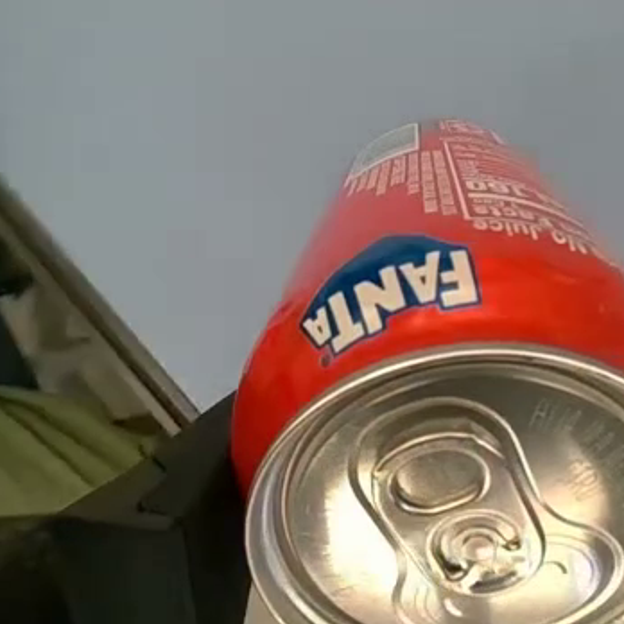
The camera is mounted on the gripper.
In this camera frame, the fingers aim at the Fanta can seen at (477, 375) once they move up.
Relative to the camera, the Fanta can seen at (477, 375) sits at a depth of 6.4 centimetres.
